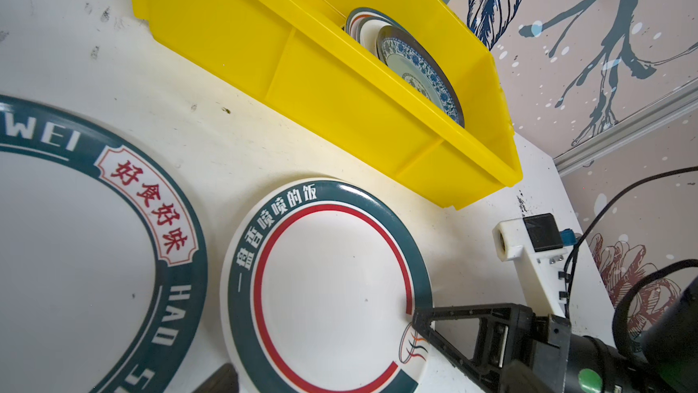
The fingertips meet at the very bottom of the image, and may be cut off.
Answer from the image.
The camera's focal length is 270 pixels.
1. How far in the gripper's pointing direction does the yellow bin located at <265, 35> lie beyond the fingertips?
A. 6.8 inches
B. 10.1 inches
A. 6.8 inches
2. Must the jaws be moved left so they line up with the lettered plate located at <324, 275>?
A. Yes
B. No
A. Yes
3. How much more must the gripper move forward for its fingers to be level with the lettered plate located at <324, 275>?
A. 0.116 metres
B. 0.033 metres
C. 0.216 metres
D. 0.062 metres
A. 0.116 metres
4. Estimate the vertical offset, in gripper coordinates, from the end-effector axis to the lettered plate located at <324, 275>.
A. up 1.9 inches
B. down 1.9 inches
B. down 1.9 inches
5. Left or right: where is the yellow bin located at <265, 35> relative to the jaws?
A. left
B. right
A. left
